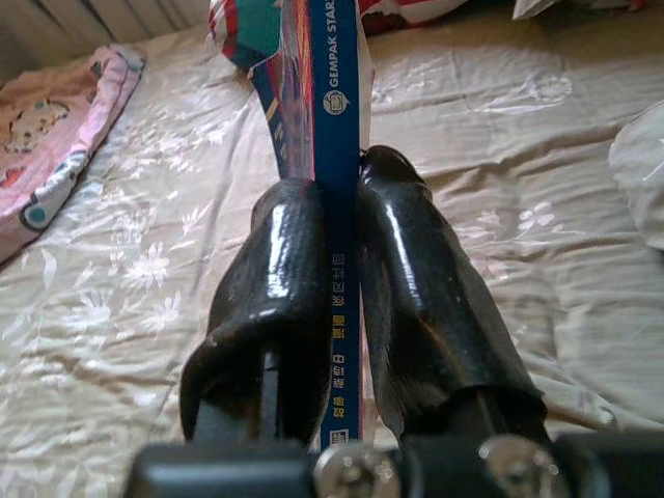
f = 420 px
**Question:** So how far away from us is the spot at (148, 265) in this picture?
**Answer:** Around 61.9 centimeters

**Question:** Which is nearer to us in this shot, the spot at (423, 23) or the spot at (519, 64)?
**Answer:** The spot at (519, 64)

**Question:** distance from the spot at (102, 19) to the spot at (82, 374)?
**Answer:** Around 118.0 centimeters

**Question:** Estimate the camera's range to the spot at (102, 19).
**Answer:** Around 124.3 centimeters

**Question:** Compared with the spot at (163, 187), is the spot at (82, 374) farther from the camera? (yes/no)
**Answer:** No

**Question:** Estimate how far from the lens the spot at (477, 57) is.
**Answer:** Around 71.2 centimeters

**Question:** How much distance lies between the spot at (148, 265) and the spot at (163, 187), point to point?
**Answer:** Around 18.7 centimeters

